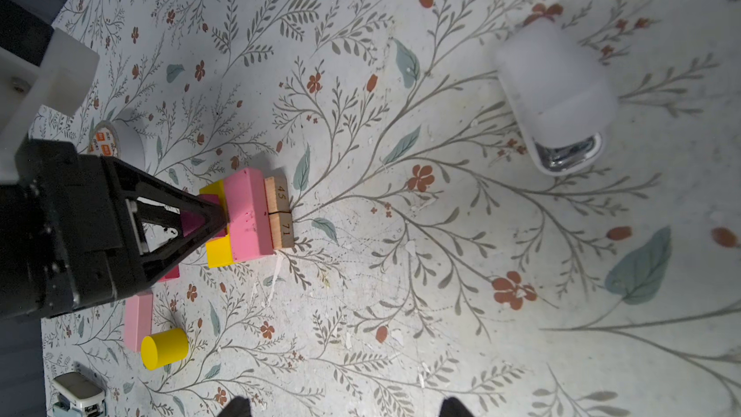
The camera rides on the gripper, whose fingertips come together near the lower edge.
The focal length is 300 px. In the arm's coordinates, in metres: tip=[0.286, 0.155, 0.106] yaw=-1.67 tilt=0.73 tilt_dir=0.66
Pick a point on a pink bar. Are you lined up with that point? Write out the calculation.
Pink bar: at (250, 232)
Spot straight below the gripper: (428, 339)
Error right in the image ≈ -0.116 m
Error up in the image ≈ 0.062 m
Image right, in the arm's axes = (cos(yaw), sin(yaw)) = (cos(-1.67), sin(-1.67)) = (-0.099, -0.995)
Image up, in the arm's axes = (-sin(yaw), cos(yaw)) = (0.995, -0.099)
Move = error right × image right + error up × image up = -0.116 × (-0.099, -0.995) + 0.062 × (0.995, -0.099) = (0.073, 0.109) m
New position = tip + move = (0.286, 0.155) + (0.073, 0.109) = (0.359, 0.264) m
Distance to move = √(0.073² + 0.109²) = 0.131 m
Lined up (within 0.02 m)? 0.131 ≥ 0.02, so no
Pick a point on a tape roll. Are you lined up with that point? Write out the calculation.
Tape roll: at (117, 141)
Spot straight below the gripper: (428, 339)
Error right in the image ≈ -0.323 m
Error up in the image ≈ 0.163 m
Image right, in the arm's axes = (cos(yaw), sin(yaw)) = (cos(-1.67), sin(-1.67)) = (-0.099, -0.995)
Image up, in the arm's axes = (-sin(yaw), cos(yaw)) = (0.995, -0.099)
Move = error right × image right + error up × image up = -0.323 × (-0.099, -0.995) + 0.163 × (0.995, -0.099) = (0.194, 0.305) m
New position = tip + move = (0.286, 0.155) + (0.194, 0.305) = (0.480, 0.460) m
Distance to move = √(0.194² + 0.305²) = 0.361 m
Lined up (within 0.02 m)? 0.361 ≥ 0.02, so no
